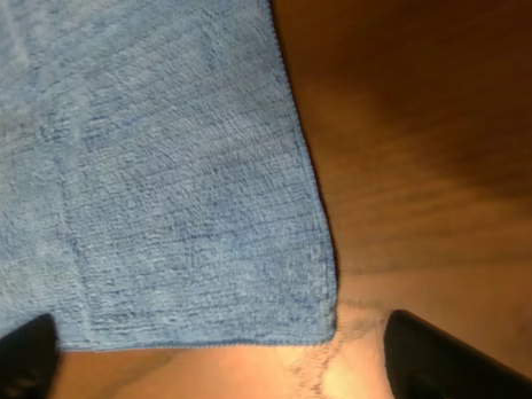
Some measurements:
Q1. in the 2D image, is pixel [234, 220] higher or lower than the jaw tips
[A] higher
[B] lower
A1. [A] higher

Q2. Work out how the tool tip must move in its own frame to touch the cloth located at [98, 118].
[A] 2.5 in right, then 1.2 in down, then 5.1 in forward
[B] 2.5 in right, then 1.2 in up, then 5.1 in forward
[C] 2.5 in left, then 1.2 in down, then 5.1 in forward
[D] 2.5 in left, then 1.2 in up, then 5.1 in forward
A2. [D] 2.5 in left, then 1.2 in up, then 5.1 in forward

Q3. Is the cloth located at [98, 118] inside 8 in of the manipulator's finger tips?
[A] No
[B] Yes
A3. [B] Yes

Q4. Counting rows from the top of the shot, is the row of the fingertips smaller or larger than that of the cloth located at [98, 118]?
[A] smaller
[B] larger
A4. [B] larger

